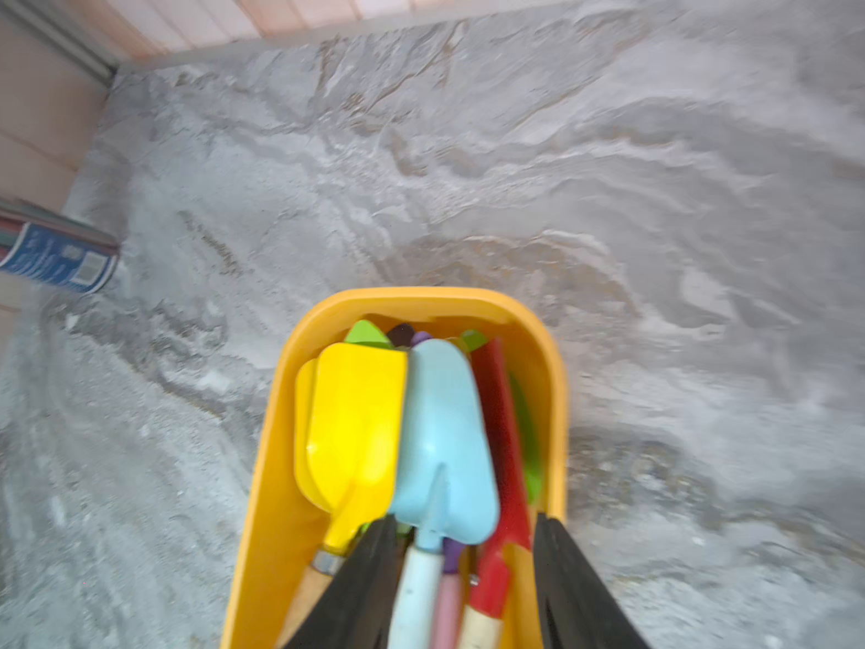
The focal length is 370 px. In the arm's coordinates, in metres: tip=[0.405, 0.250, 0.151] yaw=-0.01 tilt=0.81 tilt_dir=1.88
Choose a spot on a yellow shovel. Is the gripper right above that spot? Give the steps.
Yellow shovel: pixel (355, 424)
Going straight down, the gripper lands at: (525, 498)
Gap right in the picture ≈ -0.091 m
Gap up in the picture ≈ 0.032 m
Picture right, in the arm's axes = (cos(yaw), sin(yaw)) = (cos(-0.01), sin(-0.01)) = (1.000, -0.010)
Picture up, in the arm's axes = (-sin(yaw), cos(yaw)) = (0.010, 1.000)
Move = gap right · picture right + gap up · picture up = -0.091 · (1.000, -0.010) + 0.032 · (0.010, 1.000) = (-0.091, 0.033) m
New position = tip + move = (0.405, 0.250) + (-0.091, 0.033) = (0.314, 0.283) m
Length of the move = √((-0.091)² + 0.033²) = 0.097 m
Lined up (within 0.02 m)? 0.097 ≥ 0.02, so no
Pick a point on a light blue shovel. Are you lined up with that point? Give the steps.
Light blue shovel: pixel (447, 436)
Going straight down, the gripper lands at: (525, 498)
Gap right in the picture ≈ -0.039 m
Gap up in the picture ≈ 0.026 m
Picture right, in the arm's axes = (cos(yaw), sin(yaw)) = (cos(-0.01), sin(-0.01)) = (1.000, -0.010)
Picture up, in the arm's axes = (-sin(yaw), cos(yaw)) = (0.010, 1.000)
Move = gap right · picture right + gap up · picture up = -0.039 · (1.000, -0.010) + 0.026 · (0.010, 1.000) = (-0.039, 0.026) m
New position = tip + move = (0.405, 0.250) + (-0.039, 0.026) = (0.366, 0.276) m
Length of the move = √((-0.039)² + 0.026²) = 0.047 m
Lined up (within 0.02 m)? 0.047 ≥ 0.02, so no
